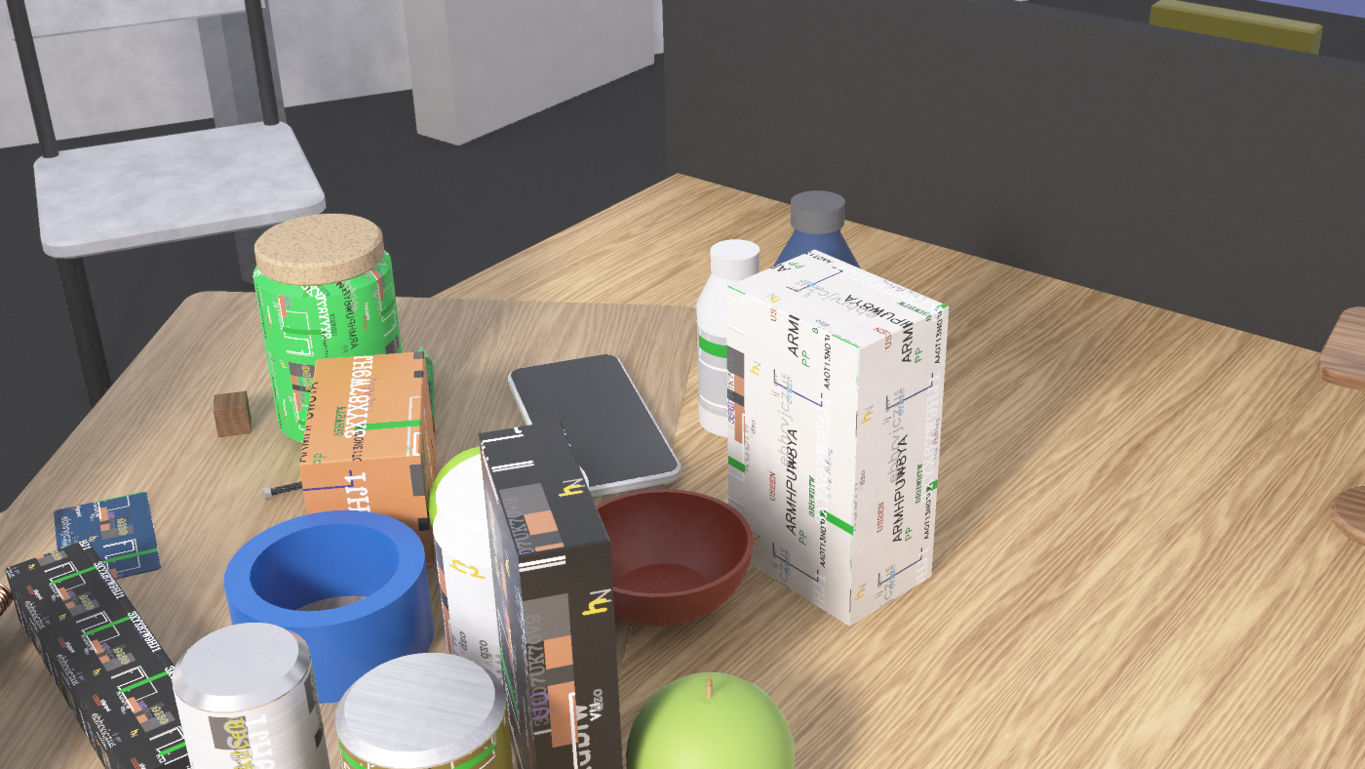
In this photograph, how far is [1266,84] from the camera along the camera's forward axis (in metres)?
1.051

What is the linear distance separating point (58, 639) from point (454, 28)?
129.66 inches

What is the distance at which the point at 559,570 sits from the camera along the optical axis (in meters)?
0.632

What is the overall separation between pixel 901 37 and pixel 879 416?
496mm

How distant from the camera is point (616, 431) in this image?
3.334 ft

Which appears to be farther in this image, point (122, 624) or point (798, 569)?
point (798, 569)

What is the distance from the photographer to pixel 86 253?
250.2 cm

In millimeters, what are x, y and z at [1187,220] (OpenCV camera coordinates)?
(351, -114, 1125)

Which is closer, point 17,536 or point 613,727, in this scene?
point 613,727

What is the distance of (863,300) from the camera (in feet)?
2.678

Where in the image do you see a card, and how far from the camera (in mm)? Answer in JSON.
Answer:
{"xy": [113, 533], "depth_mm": 944}

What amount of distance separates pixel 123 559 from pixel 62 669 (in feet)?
0.456

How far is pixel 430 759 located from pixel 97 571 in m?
0.334

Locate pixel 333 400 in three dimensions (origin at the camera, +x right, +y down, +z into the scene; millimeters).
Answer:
(-199, 9, 923)

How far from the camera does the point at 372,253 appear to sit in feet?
3.207

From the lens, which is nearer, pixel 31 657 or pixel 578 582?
pixel 578 582

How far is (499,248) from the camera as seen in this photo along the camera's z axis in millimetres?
3529

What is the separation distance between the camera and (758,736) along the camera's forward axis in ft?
2.280

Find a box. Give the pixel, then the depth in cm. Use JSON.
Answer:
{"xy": [371, 440], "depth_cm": 88.4}
